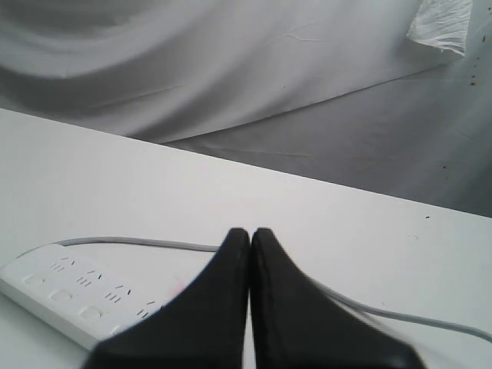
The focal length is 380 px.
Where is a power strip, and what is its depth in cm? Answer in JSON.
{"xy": [88, 303], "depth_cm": 35.7}
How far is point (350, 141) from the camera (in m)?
1.20
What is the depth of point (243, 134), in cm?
130.7
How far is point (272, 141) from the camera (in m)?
1.28
